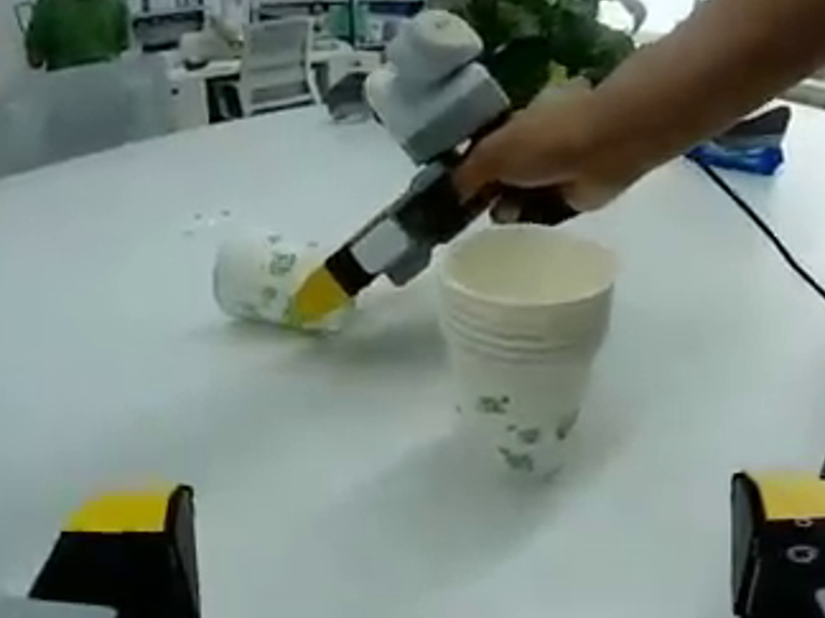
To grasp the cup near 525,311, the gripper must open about 6 centimeters.
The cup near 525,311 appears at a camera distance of 19 centimeters.
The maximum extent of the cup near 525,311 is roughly 11 centimeters.
